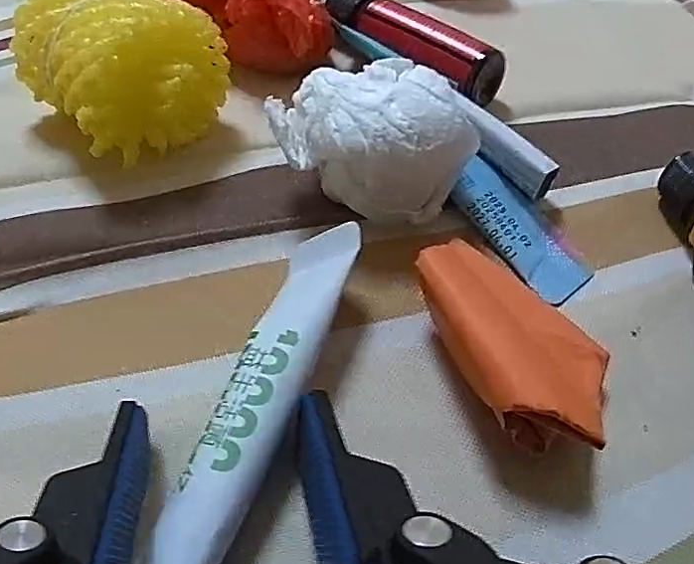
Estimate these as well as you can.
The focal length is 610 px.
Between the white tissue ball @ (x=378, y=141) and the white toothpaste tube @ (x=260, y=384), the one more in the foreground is the white toothpaste tube.
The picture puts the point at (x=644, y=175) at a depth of 19 centimeters.
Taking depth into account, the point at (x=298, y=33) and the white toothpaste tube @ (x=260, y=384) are 12 centimeters apart.
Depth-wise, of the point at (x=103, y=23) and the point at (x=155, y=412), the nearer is the point at (x=155, y=412).
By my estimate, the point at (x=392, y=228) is 17 centimeters from the camera.
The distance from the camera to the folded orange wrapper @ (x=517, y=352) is 12 centimeters.
